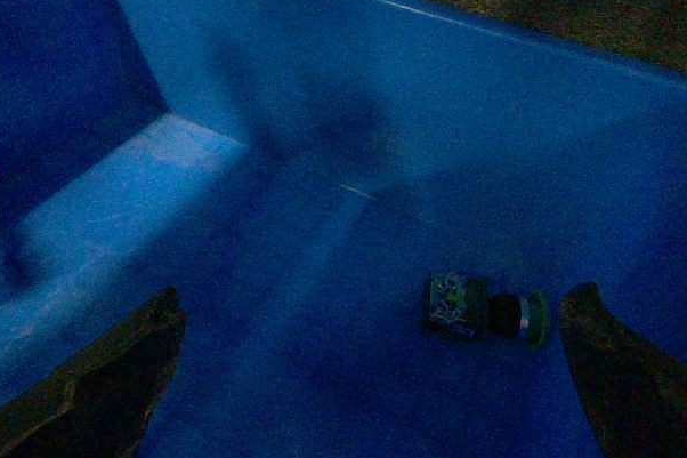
Shift the hand to face the green button @ (484, 310): how much over and up or down? (in meters)

0.089 meters right / 0.134 meters down

The green button @ (484, 310): still ahead of the fingertips after they advance 0.08 meters in the direction they face? Yes or no?

yes

